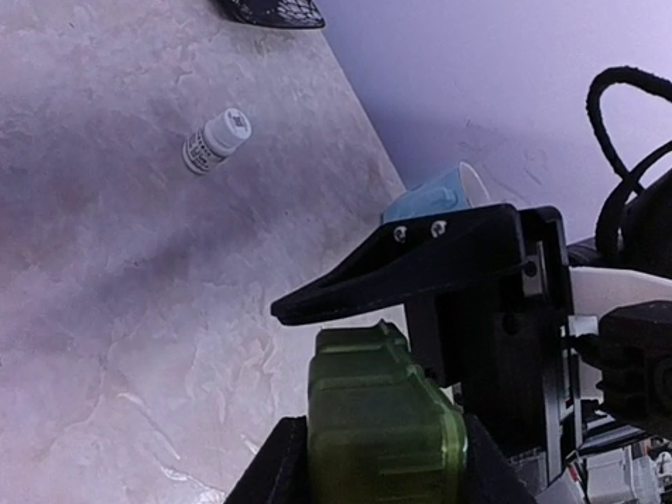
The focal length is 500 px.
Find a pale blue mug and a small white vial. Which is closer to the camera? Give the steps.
Pale blue mug: pixel (456, 191), depth ≈ 50.5 cm
Small white vial: pixel (218, 139), depth ≈ 33.7 cm
Compare the depths: 33.7 < 50.5
Closer to the camera: small white vial
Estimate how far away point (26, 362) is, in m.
0.19
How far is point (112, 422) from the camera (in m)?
0.22
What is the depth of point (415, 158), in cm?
74.3
